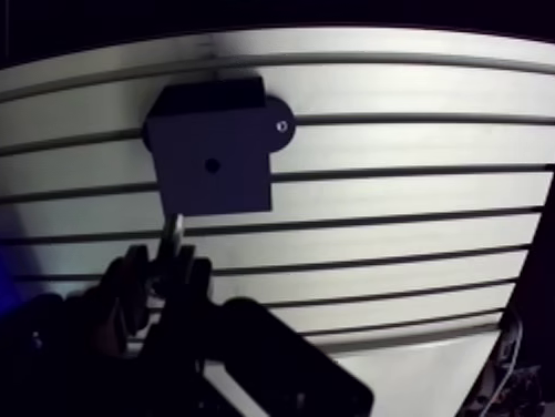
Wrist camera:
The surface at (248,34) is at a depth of 11 inches.
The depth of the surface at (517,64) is 12 inches.
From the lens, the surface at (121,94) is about 12 inches away.
